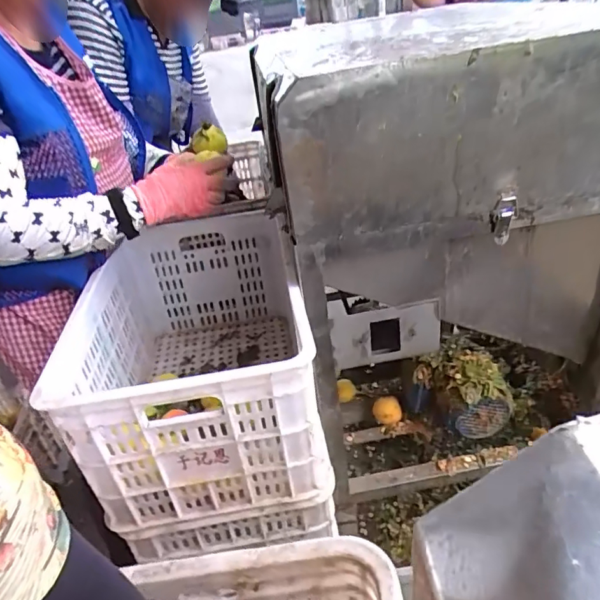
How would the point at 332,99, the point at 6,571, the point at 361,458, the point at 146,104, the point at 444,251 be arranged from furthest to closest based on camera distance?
the point at 361,458, the point at 146,104, the point at 444,251, the point at 332,99, the point at 6,571

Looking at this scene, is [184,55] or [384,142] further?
[184,55]

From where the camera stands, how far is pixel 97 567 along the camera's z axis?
316mm

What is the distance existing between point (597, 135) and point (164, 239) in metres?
0.799

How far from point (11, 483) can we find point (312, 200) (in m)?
0.504

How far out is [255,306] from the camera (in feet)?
3.722

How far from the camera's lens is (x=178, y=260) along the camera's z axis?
105.8 cm

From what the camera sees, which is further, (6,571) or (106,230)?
(106,230)

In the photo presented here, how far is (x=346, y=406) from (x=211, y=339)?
1.366ft

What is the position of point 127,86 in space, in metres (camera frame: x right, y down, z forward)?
(-0.375, -0.461, 1.036)

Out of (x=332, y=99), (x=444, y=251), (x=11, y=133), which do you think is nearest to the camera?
(x=332, y=99)

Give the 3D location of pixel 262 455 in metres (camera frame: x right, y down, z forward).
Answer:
(-0.055, 0.225, 0.693)

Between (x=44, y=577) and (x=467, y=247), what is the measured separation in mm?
712

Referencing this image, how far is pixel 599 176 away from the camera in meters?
0.718

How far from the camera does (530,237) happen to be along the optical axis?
31.84 inches

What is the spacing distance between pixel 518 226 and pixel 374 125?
30.0 centimetres

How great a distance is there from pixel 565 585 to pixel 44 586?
0.275 metres

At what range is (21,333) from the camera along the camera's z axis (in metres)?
0.856

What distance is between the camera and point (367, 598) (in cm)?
41.3

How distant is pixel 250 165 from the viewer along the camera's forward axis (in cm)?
147.2

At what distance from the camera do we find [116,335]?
2.942ft

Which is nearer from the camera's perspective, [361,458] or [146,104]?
[146,104]

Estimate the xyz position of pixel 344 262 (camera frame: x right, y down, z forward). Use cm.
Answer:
(7.1, -5.9, 75.1)
